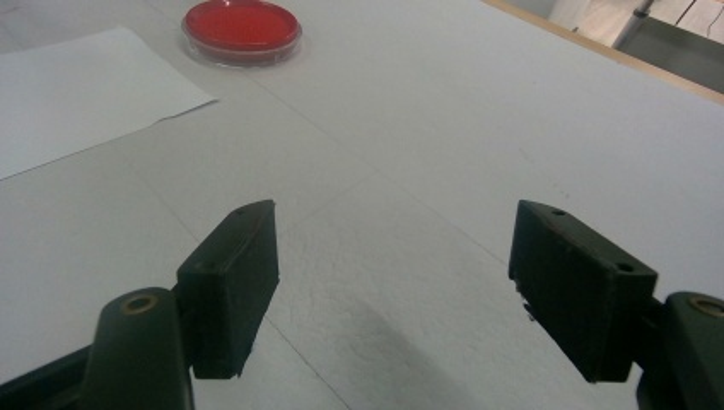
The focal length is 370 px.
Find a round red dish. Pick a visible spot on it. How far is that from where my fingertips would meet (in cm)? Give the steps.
Where the fingertips would meet: at (390, 233), depth ≈ 11.2 cm
Round red dish: at (243, 31), depth ≈ 24.8 cm
Forward = object depth - fingertip depth = 24.8 - 11.2 = 13.6 cm
Right of the fingertips ≈ -8.8 cm
Down from the fingertips ≈ -12.5 cm
Total distance = sqrt(forward^2 + right^2 + down^2) = sqrt(13.6^2 + (-8.8)^2 + (-12.5)^2) = 20.5 cm
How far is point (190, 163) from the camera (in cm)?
17.8
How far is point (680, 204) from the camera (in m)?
0.212
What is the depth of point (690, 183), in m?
0.228
